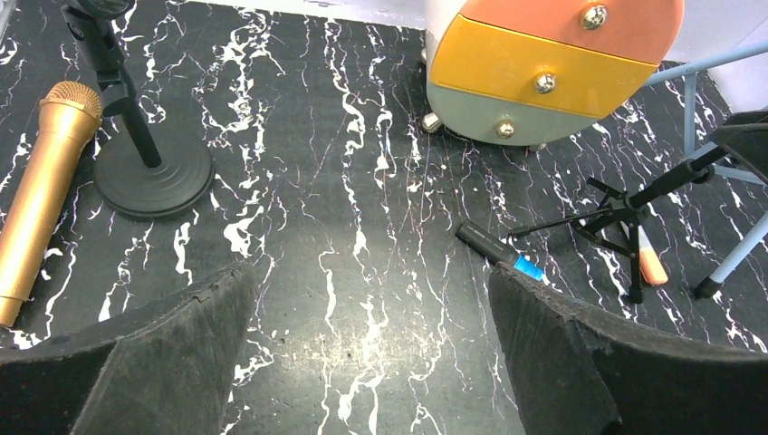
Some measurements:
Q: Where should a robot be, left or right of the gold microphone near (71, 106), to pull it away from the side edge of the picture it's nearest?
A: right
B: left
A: A
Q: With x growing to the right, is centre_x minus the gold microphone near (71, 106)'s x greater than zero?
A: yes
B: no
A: A
